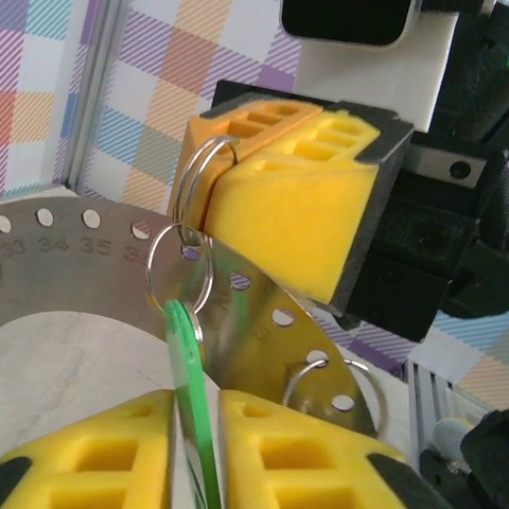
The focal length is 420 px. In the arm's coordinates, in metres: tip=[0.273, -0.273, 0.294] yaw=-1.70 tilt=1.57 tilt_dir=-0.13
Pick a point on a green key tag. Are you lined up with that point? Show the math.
Green key tag: at (189, 403)
Going straight down, the gripper lands: below the picture
Offset right in the picture: about -0.007 m
Offset up in the picture: about -0.012 m (measured parallel to the ground, though from here the point appears above the landing spot)
Picture right, in the arm's axes = (cos(yaw), sin(yaw)) = (cos(-1.70), sin(-1.70)) = (-0.129, -0.992)
Picture up, in the arm's axes = (-sin(yaw), cos(yaw)) = (0.992, -0.129)
Move = offset right * picture right + offset up * picture up = -0.007 * (-0.129, -0.992) + (-0.012) * (0.992, -0.129) = (-0.011, 0.008) m
Goal = tip + move = (0.273, -0.273) + (-0.011, 0.008) = (0.262, -0.265) m
Length of the move = sqrt((-0.011)^2 + 0.008^2) = 0.014 m
Lined up (within 0.02 m)? 0.014 < 0.02, so yes
